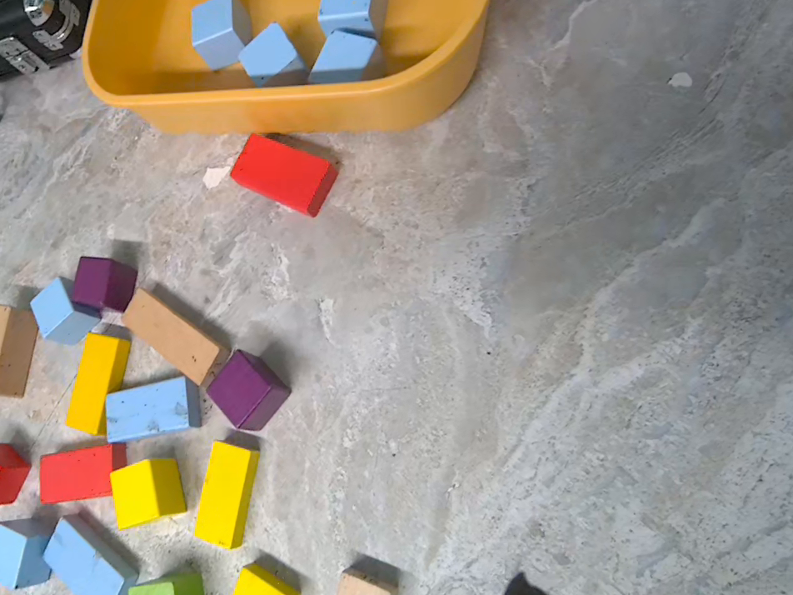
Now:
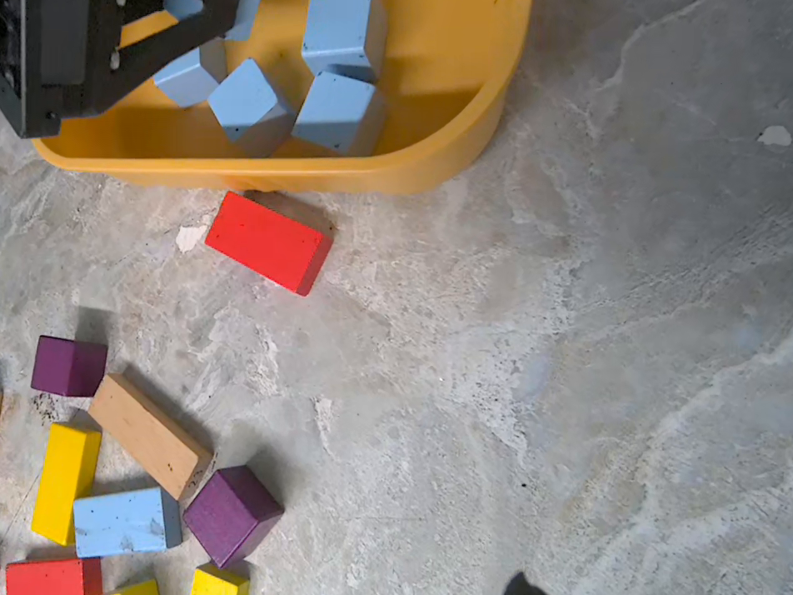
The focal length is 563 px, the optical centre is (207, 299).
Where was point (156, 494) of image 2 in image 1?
[181, 382]
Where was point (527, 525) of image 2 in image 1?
[490, 384]
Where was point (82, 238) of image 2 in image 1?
[119, 182]
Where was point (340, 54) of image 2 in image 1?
[348, 18]
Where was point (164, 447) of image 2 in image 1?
[190, 343]
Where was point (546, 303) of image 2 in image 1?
[508, 212]
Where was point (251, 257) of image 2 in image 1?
[268, 187]
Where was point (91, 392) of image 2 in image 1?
[123, 306]
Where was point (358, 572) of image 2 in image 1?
[352, 435]
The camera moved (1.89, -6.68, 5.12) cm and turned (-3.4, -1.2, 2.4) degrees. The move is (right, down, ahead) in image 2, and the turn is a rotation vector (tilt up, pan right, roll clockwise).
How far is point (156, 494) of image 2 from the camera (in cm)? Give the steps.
Same point in image 1: (181, 382)
Lens distortion: small, but non-square pixels can throw off triangulation
Depth ≈ 28.8 cm
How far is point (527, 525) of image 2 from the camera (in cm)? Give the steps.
Same point in image 1: (490, 384)
Lens distortion: small, but non-square pixels can throw off triangulation
Depth ≈ 22.1 cm
